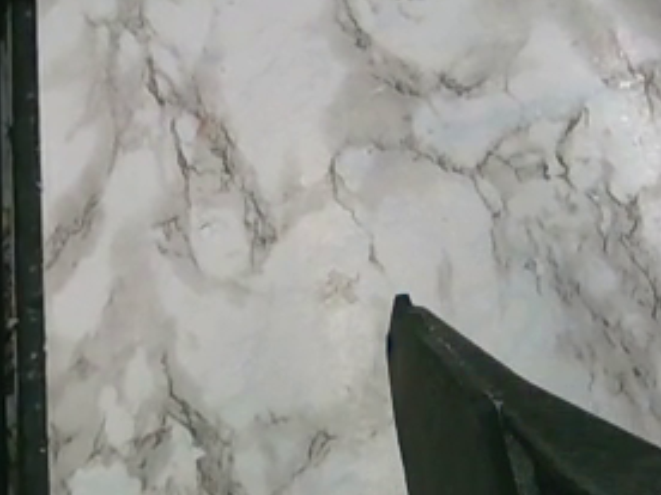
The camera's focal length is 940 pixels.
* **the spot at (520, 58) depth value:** 0.379 metres
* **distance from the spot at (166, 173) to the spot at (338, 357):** 0.123 metres
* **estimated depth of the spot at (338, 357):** 0.365 metres
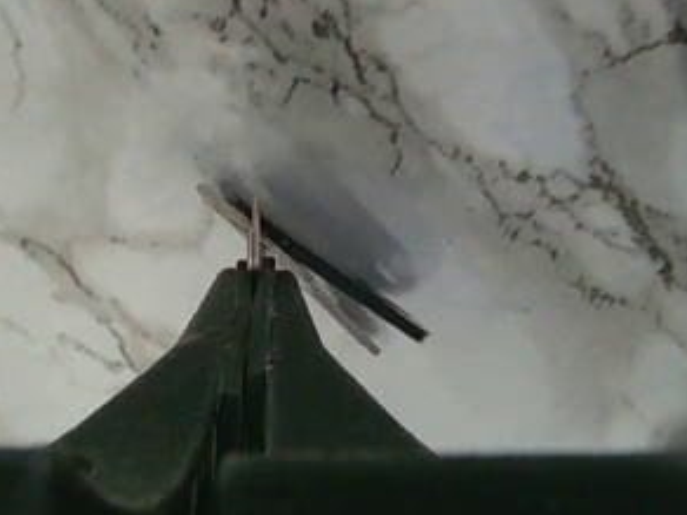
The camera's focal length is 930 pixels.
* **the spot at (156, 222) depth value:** 0.176 metres
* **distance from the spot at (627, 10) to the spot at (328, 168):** 0.057 metres
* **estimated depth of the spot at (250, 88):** 0.154 metres
